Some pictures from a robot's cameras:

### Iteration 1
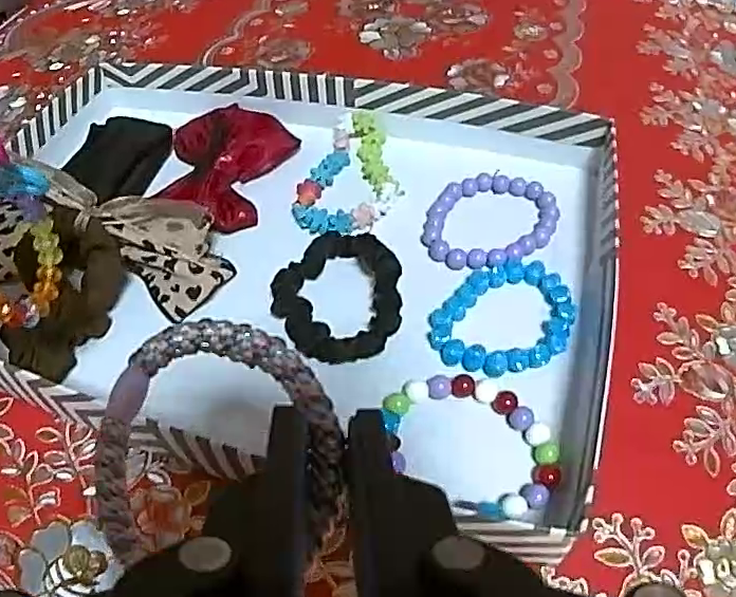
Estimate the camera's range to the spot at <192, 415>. 25.6 cm.
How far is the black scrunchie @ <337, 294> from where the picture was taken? 29.5 cm.
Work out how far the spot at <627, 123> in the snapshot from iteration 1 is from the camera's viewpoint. 37.9 cm.

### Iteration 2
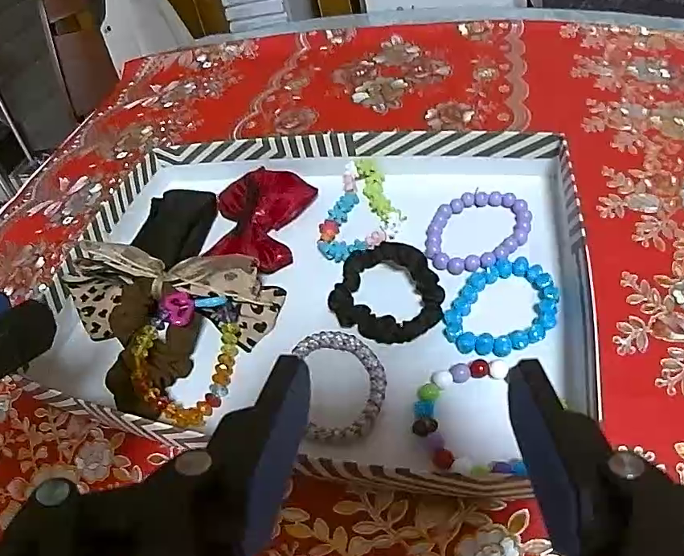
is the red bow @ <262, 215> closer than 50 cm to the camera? Yes.
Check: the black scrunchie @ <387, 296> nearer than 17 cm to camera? No.
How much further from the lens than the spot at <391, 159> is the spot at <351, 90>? 12.7 cm.

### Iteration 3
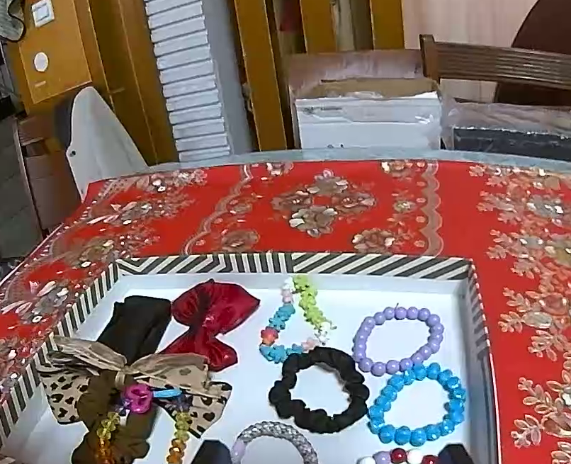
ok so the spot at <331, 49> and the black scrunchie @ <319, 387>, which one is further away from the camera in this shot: The spot at <331, 49>.
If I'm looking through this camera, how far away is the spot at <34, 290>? 48.1 cm.
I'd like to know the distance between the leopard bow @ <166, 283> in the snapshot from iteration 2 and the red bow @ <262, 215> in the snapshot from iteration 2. 8.5 cm.

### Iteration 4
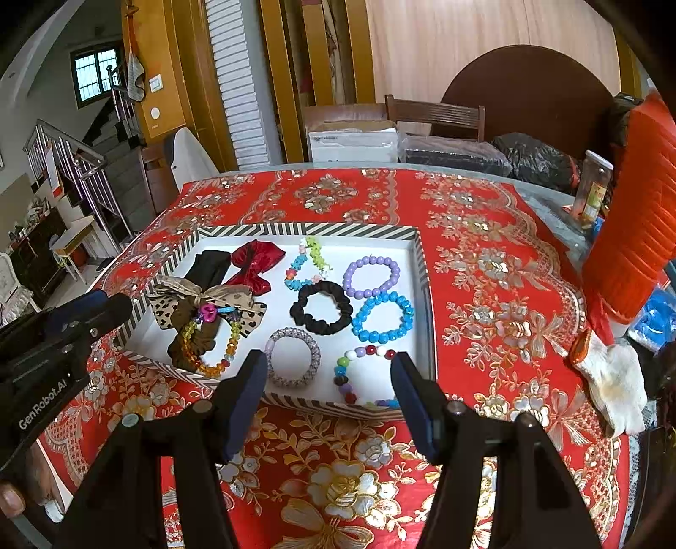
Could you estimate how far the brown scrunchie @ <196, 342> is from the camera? 23.5 cm.
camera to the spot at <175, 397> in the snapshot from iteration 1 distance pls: 26.2 cm.
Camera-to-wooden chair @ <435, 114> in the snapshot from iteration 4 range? 73.1 cm.
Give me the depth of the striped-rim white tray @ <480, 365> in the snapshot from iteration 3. 24.1 cm.
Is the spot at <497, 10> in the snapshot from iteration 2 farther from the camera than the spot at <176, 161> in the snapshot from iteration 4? No.
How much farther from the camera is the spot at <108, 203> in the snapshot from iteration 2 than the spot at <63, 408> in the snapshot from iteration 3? 7.5 cm.
